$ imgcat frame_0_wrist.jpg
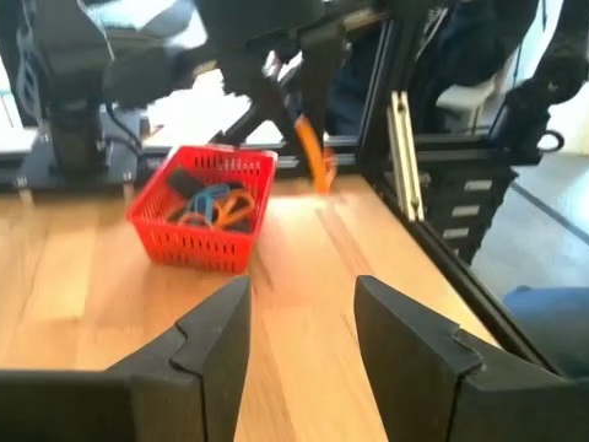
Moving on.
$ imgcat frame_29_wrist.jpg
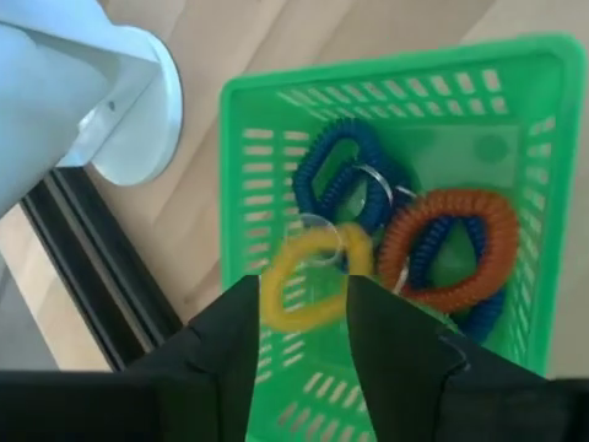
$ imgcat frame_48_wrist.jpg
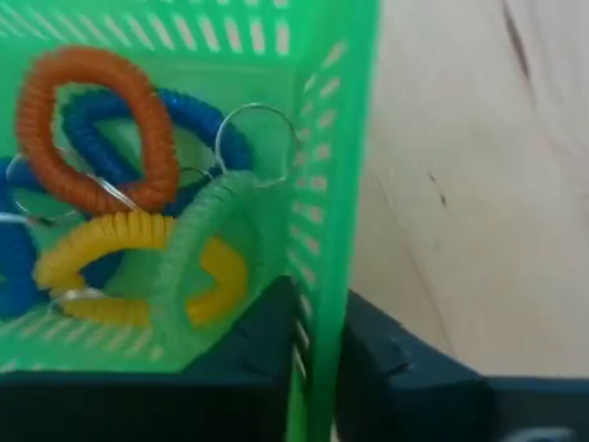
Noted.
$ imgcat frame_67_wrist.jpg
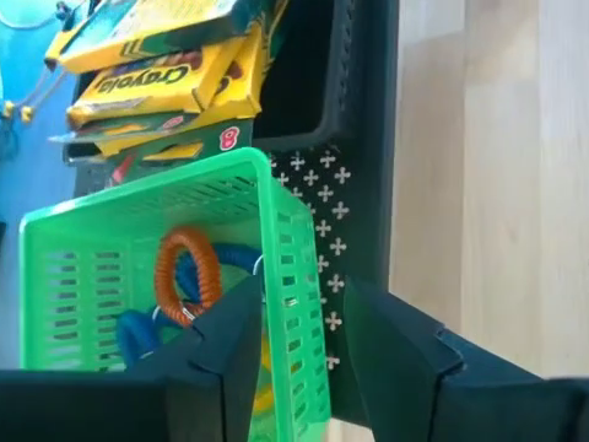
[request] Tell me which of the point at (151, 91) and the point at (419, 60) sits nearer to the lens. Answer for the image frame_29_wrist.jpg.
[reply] Looks like the point at (419, 60).
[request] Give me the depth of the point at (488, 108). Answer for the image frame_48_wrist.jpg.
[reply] About 5.0 inches from the camera.
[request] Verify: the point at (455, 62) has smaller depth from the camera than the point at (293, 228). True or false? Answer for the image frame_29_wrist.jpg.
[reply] True
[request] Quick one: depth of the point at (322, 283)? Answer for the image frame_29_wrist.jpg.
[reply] Somewhere near 8.0 inches.
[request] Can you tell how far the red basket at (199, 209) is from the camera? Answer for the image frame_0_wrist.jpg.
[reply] Roughly 15.2 inches from the viewpoint.
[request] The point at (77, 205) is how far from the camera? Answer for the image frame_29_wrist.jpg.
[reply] It's about 11.3 inches away.
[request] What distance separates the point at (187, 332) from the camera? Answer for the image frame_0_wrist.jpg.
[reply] The camera is 2.7 inches from the point at (187, 332).
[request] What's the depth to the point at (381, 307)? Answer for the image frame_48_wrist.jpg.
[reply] It's about 5.0 inches away.
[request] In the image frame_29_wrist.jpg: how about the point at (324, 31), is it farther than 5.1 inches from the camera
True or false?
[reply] True
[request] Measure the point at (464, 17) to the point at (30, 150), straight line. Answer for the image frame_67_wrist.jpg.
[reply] Approximately 101.5 inches.
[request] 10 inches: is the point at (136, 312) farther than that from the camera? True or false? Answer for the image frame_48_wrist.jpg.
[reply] False
